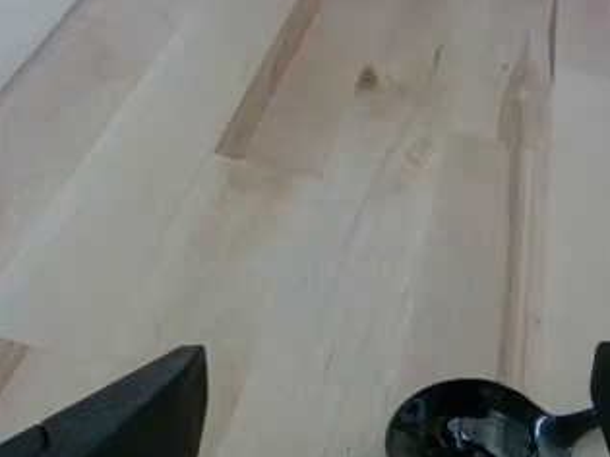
Please tell me the depth of point [153, 204] as seen from the camera.
0.230m
Please tell me the depth of point [20, 225] as seen from the camera.
0.221m
Please tell me the depth of point [231, 88] as seen from the camera.
0.274m
